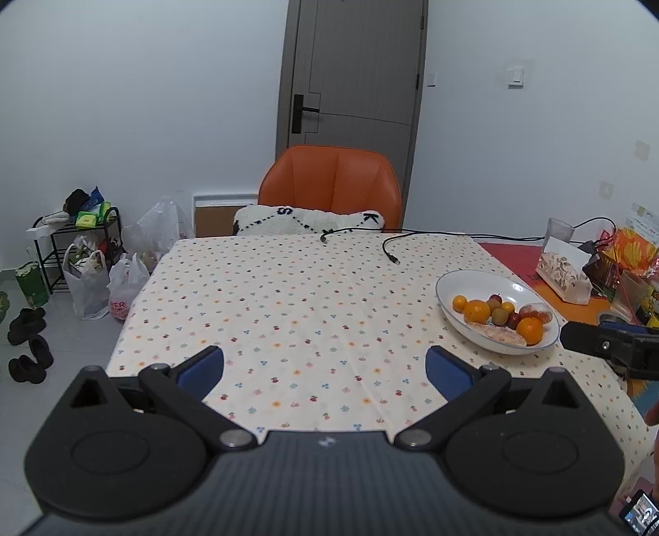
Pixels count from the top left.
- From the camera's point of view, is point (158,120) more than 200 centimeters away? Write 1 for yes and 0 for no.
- 0
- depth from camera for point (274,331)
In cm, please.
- The depth is 37 centimeters.
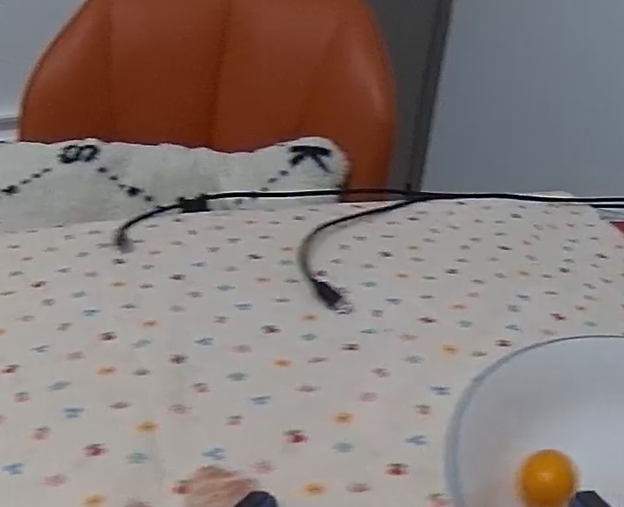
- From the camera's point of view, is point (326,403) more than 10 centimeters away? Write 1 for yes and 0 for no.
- 1
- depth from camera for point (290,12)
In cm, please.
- The depth is 82 centimeters.
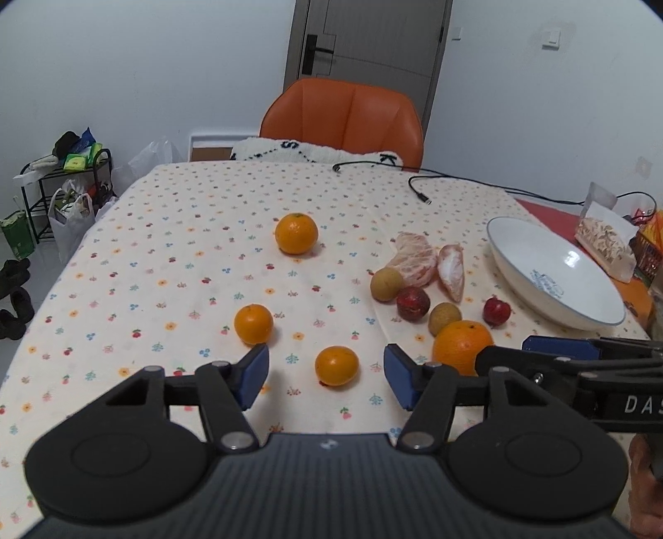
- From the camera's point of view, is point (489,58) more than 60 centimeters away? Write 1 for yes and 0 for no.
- 1
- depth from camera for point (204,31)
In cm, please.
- The depth is 111 centimeters.
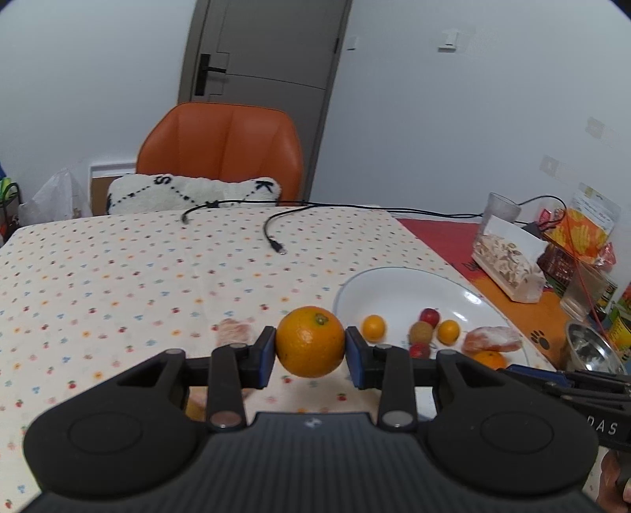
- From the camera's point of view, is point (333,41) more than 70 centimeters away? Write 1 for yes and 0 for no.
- 1
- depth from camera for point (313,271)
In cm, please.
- The depth is 36 centimeters.
